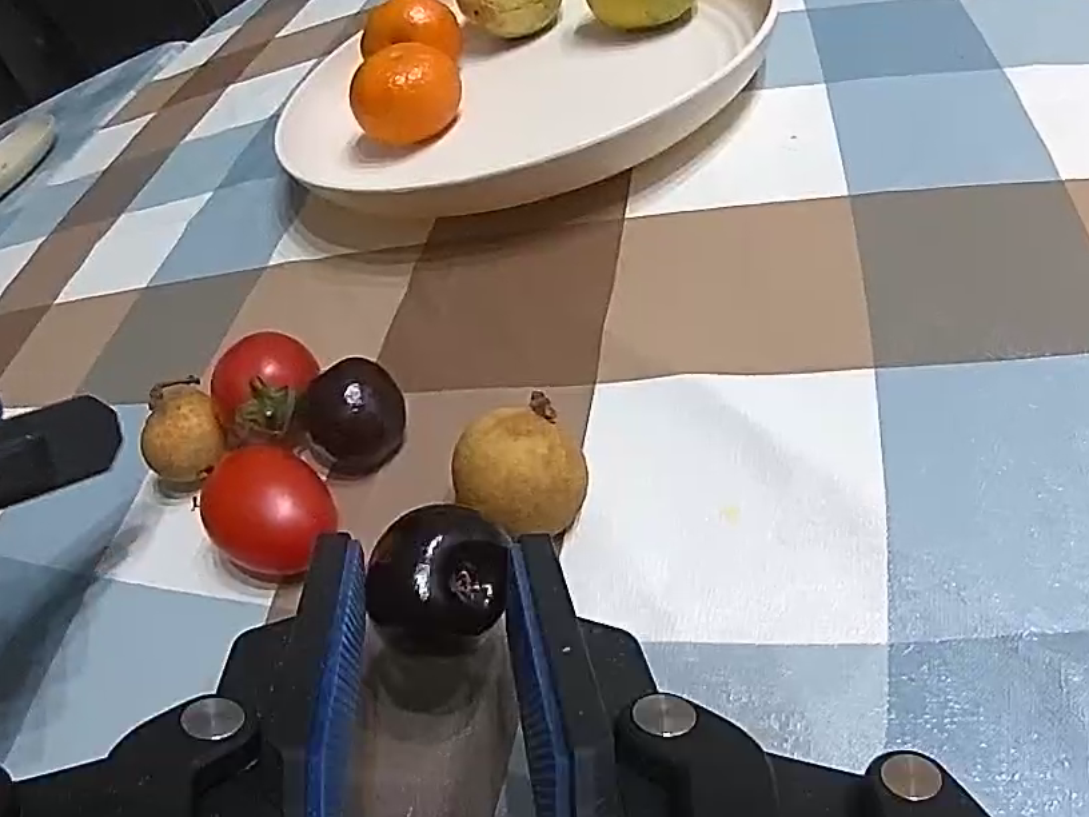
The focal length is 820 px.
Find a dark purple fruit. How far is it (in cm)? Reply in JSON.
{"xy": [351, 406], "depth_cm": 19.1}
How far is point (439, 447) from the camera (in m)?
0.20
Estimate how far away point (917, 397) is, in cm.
15.2
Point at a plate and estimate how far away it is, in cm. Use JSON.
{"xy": [574, 104], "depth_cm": 28.2}
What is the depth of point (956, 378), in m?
0.15
